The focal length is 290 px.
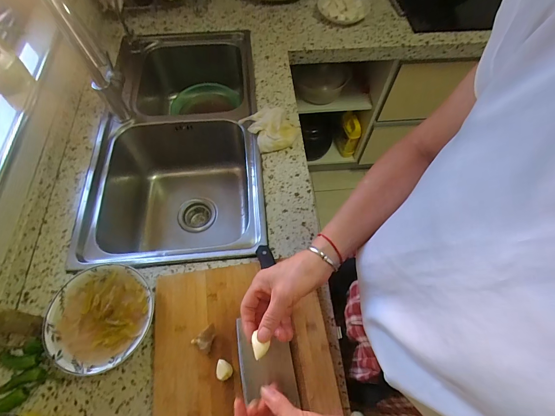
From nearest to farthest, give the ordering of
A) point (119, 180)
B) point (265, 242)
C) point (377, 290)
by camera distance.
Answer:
1. point (377, 290)
2. point (265, 242)
3. point (119, 180)

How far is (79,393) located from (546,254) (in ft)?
2.085

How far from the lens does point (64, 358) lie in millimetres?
456

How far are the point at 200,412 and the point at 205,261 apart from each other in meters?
0.247

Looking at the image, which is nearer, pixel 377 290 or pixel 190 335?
pixel 377 290

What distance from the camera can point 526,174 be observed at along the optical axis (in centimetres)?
18.1

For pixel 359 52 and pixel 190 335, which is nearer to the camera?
pixel 190 335

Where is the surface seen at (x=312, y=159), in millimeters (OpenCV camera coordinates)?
(193, -265, 1581)

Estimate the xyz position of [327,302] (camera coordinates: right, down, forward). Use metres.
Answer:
(0.093, 0.177, 0.544)

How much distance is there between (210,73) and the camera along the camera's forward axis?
0.976 m

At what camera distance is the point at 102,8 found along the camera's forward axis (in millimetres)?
854

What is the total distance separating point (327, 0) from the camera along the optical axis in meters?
0.948

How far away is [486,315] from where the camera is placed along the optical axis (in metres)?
0.195

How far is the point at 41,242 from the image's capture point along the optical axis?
59.2 centimetres

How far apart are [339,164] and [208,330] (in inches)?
48.85

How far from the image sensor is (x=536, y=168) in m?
0.177

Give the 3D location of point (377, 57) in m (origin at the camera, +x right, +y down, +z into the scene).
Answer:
(0.326, -0.490, 0.945)

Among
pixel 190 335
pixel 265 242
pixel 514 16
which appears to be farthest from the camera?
pixel 265 242

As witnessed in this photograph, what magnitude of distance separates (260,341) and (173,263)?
11.76 inches

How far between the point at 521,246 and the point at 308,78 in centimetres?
106.9

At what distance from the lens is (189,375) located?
46.8 centimetres

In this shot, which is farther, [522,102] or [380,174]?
[380,174]

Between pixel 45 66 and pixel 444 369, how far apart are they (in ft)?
3.113
